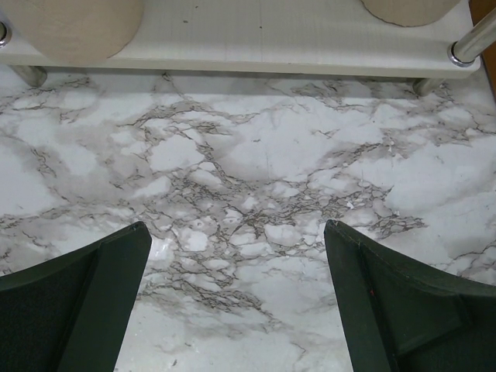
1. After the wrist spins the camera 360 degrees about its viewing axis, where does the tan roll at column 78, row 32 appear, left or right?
Left
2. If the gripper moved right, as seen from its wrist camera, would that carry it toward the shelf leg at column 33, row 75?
No
